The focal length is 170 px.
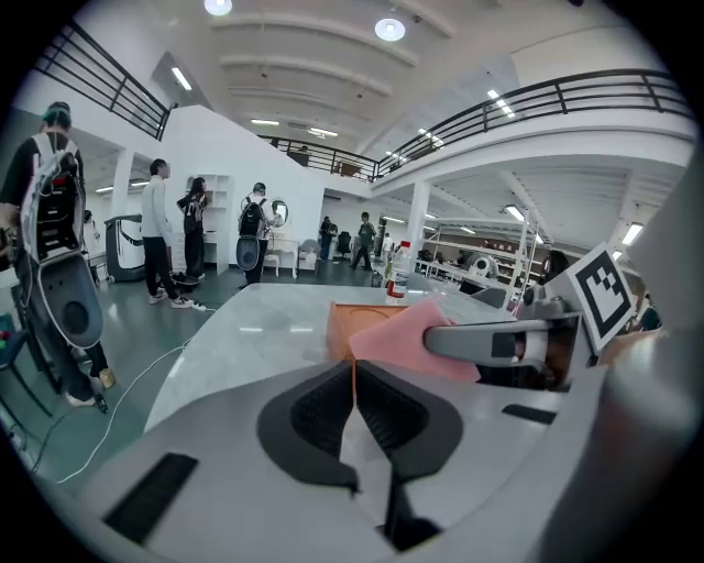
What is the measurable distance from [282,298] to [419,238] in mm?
3295

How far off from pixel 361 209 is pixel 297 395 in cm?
576.5

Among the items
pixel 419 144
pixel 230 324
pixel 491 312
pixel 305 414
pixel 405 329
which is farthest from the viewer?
pixel 419 144

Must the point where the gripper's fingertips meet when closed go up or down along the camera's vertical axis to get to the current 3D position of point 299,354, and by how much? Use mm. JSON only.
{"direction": "down", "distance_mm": 82}

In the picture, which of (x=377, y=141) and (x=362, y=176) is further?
(x=362, y=176)

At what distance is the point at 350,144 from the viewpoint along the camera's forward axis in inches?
175.78

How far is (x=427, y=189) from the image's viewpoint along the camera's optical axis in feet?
9.710

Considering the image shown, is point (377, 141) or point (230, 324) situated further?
point (377, 141)

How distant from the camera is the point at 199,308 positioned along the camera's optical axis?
1.526 meters

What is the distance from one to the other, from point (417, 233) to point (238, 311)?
3.401 metres

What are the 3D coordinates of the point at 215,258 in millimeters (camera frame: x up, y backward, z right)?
(408, -2620, -2594)

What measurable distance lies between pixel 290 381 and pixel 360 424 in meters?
0.167

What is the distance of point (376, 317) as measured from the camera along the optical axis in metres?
0.323

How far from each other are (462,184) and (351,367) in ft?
13.312

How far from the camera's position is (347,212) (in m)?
5.173

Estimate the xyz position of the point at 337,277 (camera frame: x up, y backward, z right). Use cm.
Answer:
(6.1, -359.4, -32.5)

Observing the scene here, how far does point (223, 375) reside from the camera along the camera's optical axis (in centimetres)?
19.3

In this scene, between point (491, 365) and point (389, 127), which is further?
point (389, 127)

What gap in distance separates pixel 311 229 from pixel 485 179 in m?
3.529

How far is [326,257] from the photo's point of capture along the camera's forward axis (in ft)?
16.864

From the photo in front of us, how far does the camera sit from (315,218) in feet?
10.969

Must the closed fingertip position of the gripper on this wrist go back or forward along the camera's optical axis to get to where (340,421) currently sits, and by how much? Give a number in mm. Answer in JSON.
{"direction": "back", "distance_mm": 23}

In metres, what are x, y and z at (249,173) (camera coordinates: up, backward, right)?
(2.068, -2.572, -1.978)

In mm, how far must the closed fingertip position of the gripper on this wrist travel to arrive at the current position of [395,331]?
62

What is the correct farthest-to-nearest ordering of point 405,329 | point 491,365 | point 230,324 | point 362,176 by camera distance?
point 362,176 > point 230,324 > point 405,329 > point 491,365

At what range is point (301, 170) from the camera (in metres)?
2.982

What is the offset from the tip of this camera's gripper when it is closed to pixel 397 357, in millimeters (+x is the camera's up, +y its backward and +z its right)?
(-23, -42, 37)
